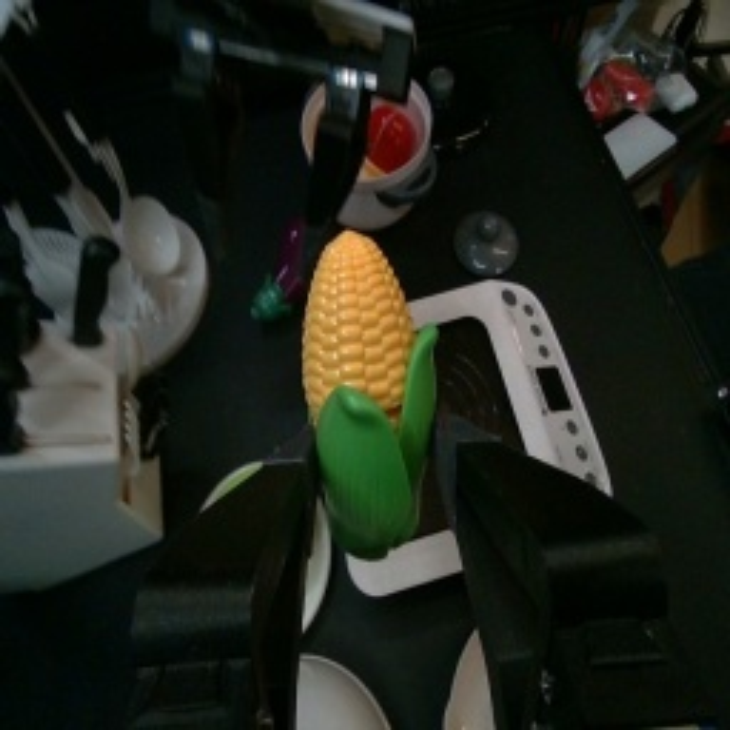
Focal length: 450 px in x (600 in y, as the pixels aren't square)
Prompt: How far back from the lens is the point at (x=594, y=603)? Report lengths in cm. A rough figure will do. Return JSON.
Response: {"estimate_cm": 7}

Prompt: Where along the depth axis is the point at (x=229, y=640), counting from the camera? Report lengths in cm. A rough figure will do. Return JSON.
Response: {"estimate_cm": 7}

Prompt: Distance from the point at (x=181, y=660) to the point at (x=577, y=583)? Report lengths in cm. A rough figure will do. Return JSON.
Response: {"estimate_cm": 6}

